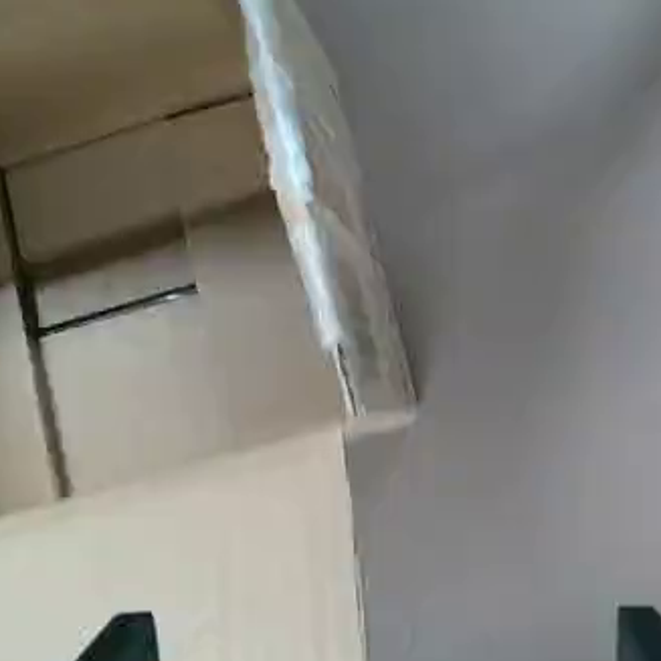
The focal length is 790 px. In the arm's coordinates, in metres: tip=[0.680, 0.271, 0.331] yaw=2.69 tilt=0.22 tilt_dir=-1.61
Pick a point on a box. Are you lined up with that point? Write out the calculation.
Box: pixel (93, 316)
Where the gripper would land: (474, 475)
Gap right in the image ≈ -0.240 m
Gap up in the image ≈ 0.101 m
Image right, in the arm's axes = (cos(yaw), sin(yaw)) = (cos(2.69), sin(2.69)) = (-0.900, 0.436)
Image up, in the arm's axes = (-sin(yaw), cos(yaw)) = (-0.436, -0.900)
Move = gap right * image right + gap up * image up = -0.240 * (-0.900, 0.436) + 0.101 * (-0.436, -0.900) = (0.172, -0.196) m
New position = tip + move = (0.680, 0.271) + (0.172, -0.196) = (0.852, 0.075) m
Distance to move = sqrt(0.172^2 + (-0.196)^2) = 0.261 m
Lined up (within 0.02 m)? 0.261 >= 0.02, so no
